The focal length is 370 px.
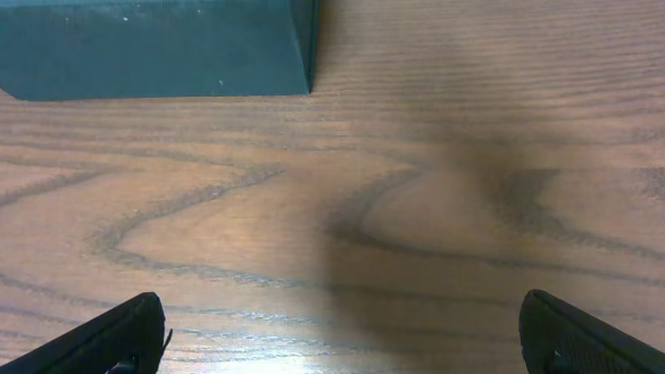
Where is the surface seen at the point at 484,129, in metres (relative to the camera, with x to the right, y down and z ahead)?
(0.090, -0.034, 0.217)

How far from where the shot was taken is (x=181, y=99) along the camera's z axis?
243 mm

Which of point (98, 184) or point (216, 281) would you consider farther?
point (98, 184)

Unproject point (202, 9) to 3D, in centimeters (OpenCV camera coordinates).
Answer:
(-6.1, -8.3, 17.1)

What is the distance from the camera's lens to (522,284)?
186mm

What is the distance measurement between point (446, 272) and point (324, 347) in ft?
0.240

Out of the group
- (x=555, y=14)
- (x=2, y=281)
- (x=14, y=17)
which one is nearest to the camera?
(x=14, y=17)

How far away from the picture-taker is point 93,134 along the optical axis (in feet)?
0.788

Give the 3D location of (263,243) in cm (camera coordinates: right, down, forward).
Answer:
(-3.8, 3.2, 20.6)

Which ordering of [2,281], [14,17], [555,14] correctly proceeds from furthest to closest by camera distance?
1. [555,14]
2. [2,281]
3. [14,17]

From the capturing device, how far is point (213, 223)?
0.696 feet

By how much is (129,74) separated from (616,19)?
0.309m

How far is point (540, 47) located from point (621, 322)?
0.543 ft

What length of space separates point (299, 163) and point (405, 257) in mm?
82

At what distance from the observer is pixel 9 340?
7.86 inches

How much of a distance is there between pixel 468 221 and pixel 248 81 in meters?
0.152

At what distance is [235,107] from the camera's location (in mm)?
237

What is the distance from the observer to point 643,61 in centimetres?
22.3

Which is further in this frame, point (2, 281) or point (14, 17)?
point (2, 281)

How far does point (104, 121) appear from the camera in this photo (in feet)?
0.797

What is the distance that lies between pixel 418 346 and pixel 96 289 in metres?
0.177

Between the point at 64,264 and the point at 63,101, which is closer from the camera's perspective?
the point at 64,264

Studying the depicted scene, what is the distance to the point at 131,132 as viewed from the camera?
23.8 centimetres
